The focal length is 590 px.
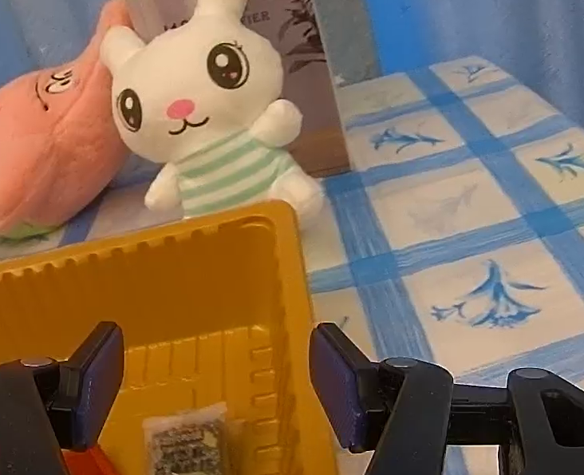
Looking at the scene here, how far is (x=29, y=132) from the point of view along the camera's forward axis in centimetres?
45.3

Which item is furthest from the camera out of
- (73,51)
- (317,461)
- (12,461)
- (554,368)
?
(73,51)

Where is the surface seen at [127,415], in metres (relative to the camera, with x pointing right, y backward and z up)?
(-0.088, -0.310, -0.099)

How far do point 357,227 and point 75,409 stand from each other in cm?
33.3

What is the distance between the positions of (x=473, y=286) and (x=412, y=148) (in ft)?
0.596

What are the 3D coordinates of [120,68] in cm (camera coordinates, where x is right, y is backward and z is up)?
(-12.0, -39.9, 12.0)

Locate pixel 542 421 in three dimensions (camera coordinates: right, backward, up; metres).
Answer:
(0.036, -0.077, -0.026)

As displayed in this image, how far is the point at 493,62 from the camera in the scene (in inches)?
25.07

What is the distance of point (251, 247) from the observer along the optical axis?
0.323 m

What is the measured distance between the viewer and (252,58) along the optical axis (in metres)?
0.368

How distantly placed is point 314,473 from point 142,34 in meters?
0.345

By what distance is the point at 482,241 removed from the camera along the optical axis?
1.207 ft

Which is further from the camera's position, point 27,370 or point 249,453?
point 249,453

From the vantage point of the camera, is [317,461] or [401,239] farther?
[401,239]

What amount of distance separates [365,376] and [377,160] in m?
0.395

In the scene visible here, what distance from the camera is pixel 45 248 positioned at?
494mm

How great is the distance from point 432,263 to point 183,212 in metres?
0.167

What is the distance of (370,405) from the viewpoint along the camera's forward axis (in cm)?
9.8

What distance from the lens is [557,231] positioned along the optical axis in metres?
0.357

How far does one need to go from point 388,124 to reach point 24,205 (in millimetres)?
324

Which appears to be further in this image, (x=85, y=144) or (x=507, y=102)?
(x=507, y=102)

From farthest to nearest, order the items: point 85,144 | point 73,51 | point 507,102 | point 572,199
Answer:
point 73,51 → point 507,102 → point 85,144 → point 572,199

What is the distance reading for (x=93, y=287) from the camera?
331 mm
